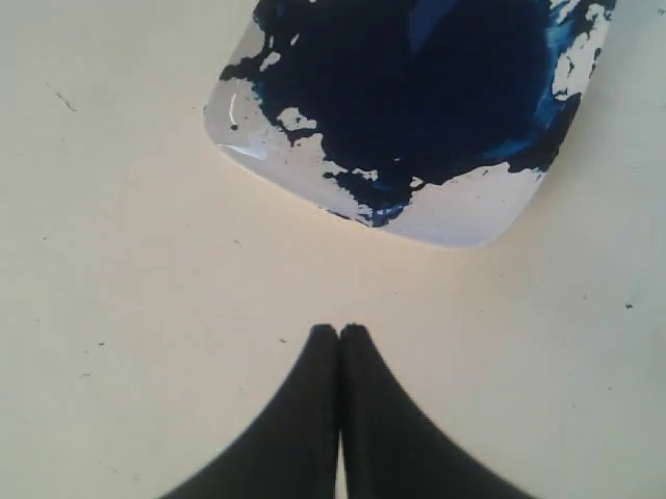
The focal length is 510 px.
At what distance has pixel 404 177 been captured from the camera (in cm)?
34.3

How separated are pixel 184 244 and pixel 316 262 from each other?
0.098 m

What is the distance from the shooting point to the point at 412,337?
0.318m

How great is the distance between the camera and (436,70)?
357 millimetres

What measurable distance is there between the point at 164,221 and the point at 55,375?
0.423ft

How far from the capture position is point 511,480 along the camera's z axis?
0.287m

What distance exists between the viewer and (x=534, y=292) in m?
0.309

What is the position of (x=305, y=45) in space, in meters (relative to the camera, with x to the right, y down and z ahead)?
(-0.020, -0.135, 0.383)

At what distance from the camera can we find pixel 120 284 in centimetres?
36.7

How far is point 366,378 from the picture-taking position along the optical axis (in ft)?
0.295

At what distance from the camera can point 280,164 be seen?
1.181ft

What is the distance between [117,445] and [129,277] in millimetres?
111

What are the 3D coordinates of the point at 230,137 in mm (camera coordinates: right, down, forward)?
(-72, -63, 363)

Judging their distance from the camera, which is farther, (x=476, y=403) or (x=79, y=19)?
(x=79, y=19)

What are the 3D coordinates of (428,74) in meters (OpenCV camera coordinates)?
(0.067, -0.106, 0.358)

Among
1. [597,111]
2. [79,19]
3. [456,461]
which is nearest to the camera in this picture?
[456,461]

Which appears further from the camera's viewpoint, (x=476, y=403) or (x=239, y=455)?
(x=476, y=403)

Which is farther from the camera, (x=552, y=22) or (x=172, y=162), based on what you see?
(x=172, y=162)

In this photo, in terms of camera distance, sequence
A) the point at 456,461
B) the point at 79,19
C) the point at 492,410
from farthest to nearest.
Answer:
the point at 79,19 → the point at 492,410 → the point at 456,461

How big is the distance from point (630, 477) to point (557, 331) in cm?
8.2

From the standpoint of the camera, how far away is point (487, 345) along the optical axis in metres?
0.307

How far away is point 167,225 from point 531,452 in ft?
0.906

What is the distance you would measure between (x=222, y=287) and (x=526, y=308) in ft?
0.644
